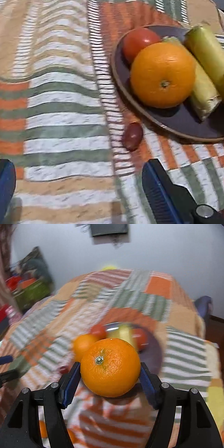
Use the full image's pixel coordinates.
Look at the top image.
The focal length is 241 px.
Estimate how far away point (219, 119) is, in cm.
24.2
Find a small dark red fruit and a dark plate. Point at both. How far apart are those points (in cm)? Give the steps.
Small dark red fruit: pixel (132, 136), depth ~ 21.1 cm
Dark plate: pixel (181, 125), depth ~ 23.4 cm
Difference in the image plane ~ 5.9 cm
Depth difference = 23.4 - 21.1 = 2.3 cm
Total distance = sqrt(difference in the image plane**2 + depth difference**2) = sqrt(5.9**2 + 2.3**2) = 6.3 cm
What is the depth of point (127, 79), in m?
0.262
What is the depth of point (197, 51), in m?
0.258
